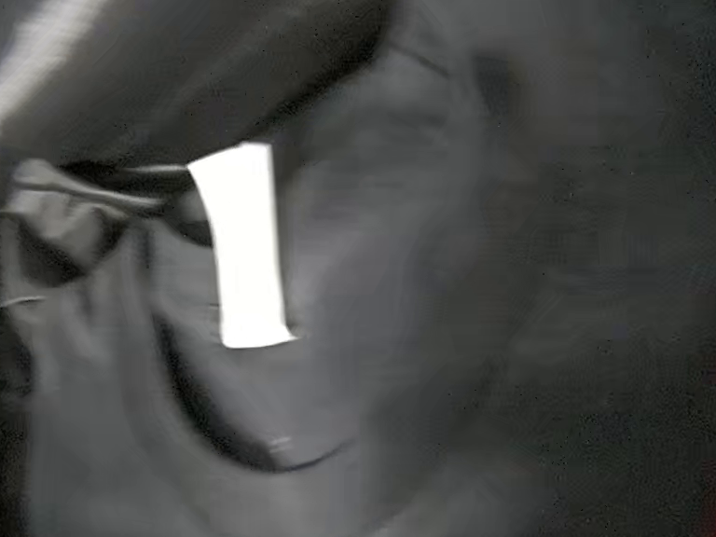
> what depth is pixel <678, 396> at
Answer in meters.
I'd estimate 0.093 meters.
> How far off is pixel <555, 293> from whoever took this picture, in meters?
It's 0.103 meters away.
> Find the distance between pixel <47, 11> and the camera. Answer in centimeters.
The depth is 18.6 centimeters.
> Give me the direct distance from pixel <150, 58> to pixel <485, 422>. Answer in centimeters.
14.7 centimeters or so.
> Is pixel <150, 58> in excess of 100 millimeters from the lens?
yes
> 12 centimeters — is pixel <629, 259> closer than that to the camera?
yes
